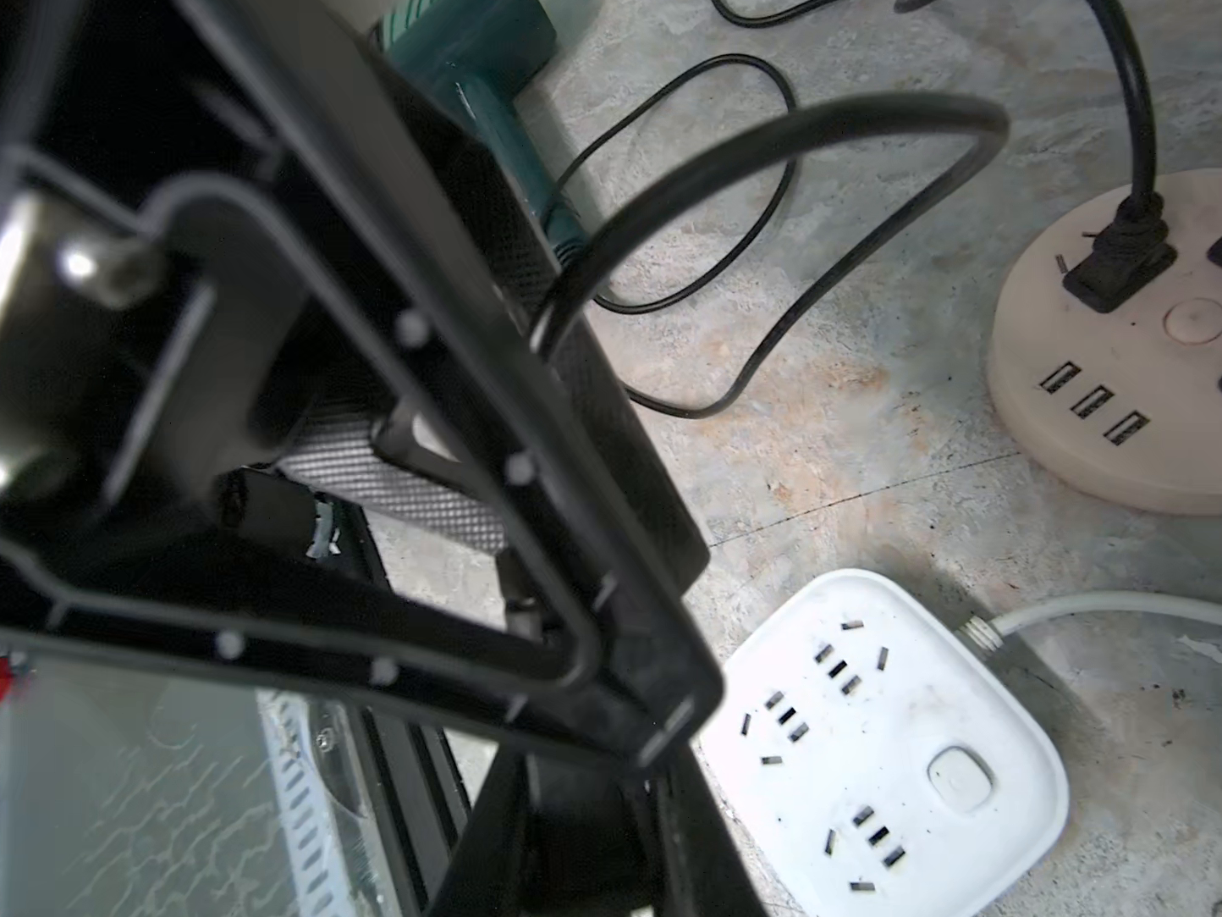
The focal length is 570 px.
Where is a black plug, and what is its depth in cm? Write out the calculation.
Position in the image: (1131, 256)
Edge pixels: (1090, 307), (1160, 215)
Span in the image = sqrt((1160 - 1090)^2 + (307 - 215)^2) = 116 px
Real span ≈ 3.5 cm
Depth = focal length * real span / span in the image = 570 * 3.5 / 116 = 17.2 cm
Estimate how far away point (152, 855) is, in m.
0.394
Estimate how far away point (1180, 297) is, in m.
0.192
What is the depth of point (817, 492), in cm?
25.7
